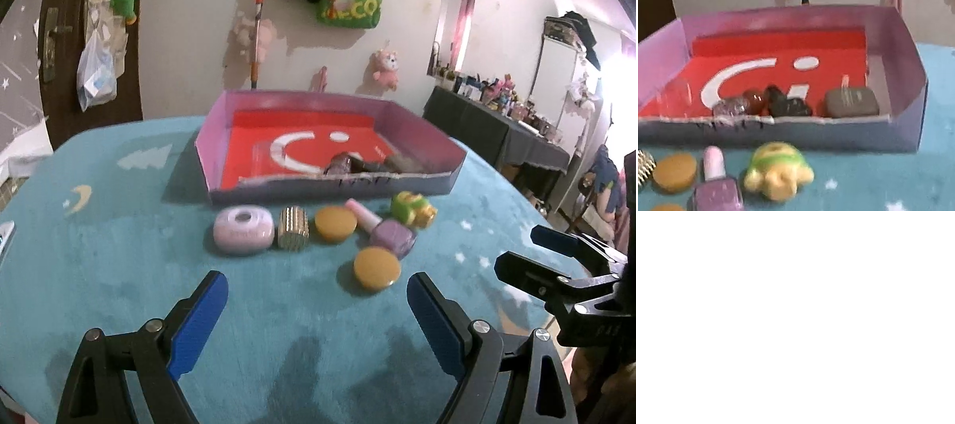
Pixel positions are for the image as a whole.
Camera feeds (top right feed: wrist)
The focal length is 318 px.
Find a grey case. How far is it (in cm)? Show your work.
Location: (850, 101)
Edge pixels: (825, 104), (876, 100)
Size in pixels = sqrt((876 - 825)^2 + (104 - 100)^2) = 51 px
True size: about 4.7 cm
Depth = focal length * true size / size in pixels = 318 * 4.7 / 51 = 29.3 cm
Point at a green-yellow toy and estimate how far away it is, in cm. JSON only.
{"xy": [777, 174], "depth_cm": 20.7}
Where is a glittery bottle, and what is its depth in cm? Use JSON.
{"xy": [731, 107], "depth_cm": 28.4}
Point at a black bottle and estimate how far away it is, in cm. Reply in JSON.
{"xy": [786, 104], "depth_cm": 28.5}
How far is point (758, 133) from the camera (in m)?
0.256
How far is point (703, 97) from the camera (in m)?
0.358
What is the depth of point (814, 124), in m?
0.236
